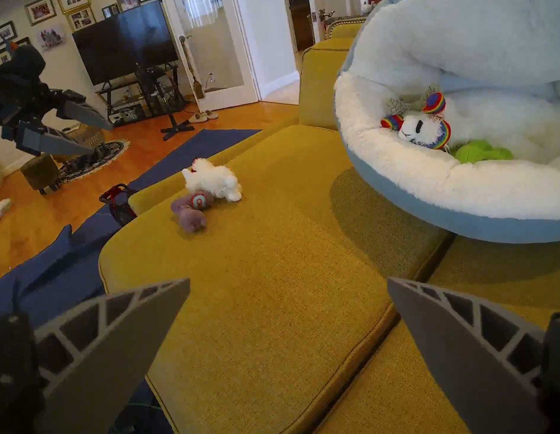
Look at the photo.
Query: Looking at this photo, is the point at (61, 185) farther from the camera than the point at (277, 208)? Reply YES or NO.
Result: YES
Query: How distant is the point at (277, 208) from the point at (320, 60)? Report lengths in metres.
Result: 0.575 m
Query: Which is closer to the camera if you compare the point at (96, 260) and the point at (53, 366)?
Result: the point at (53, 366)
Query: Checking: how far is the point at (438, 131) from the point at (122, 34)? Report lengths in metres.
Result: 4.595 m
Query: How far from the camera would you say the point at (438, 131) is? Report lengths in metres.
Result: 0.365 m
